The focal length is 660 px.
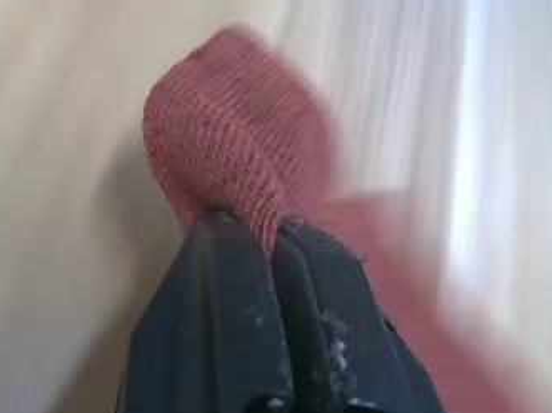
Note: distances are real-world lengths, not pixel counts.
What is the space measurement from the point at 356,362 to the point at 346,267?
0.015 metres

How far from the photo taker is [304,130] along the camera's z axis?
11.4 cm

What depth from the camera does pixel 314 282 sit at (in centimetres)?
7.5

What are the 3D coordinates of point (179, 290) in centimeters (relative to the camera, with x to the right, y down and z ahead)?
(-1.1, 1.0, 7.5)

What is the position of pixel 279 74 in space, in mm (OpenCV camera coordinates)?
(0, -23, 115)

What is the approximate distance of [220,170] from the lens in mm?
92

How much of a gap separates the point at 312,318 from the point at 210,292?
0.011 m

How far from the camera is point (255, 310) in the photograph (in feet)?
0.226

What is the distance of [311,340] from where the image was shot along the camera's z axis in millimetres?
69

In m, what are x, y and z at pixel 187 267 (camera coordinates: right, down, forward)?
(-0.011, 0.007, 0.077)

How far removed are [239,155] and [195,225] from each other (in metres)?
0.014

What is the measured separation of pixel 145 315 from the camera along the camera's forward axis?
0.076 m

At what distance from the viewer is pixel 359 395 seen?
6.3 cm

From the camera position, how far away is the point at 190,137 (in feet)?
0.315

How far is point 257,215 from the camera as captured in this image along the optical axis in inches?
3.42
